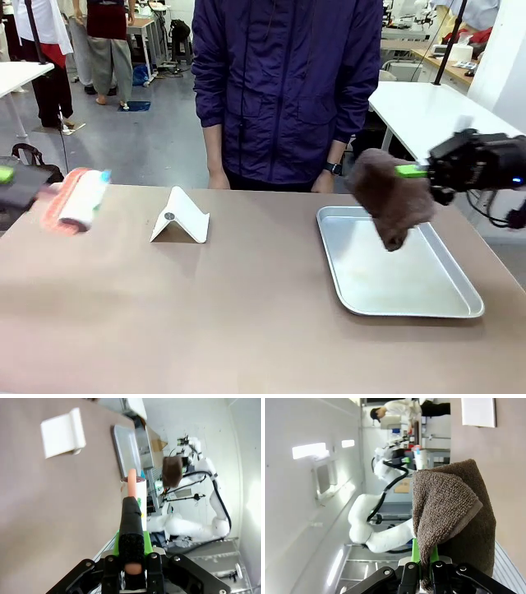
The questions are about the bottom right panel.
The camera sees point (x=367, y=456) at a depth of 582.5 centimeters.
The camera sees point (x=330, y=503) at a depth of 316.4 centimeters.
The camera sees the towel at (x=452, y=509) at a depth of 10.9 centimeters.
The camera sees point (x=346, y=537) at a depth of 389.0 centimeters.
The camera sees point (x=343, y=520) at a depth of 373.9 centimeters.
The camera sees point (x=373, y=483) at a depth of 615.1 centimeters.
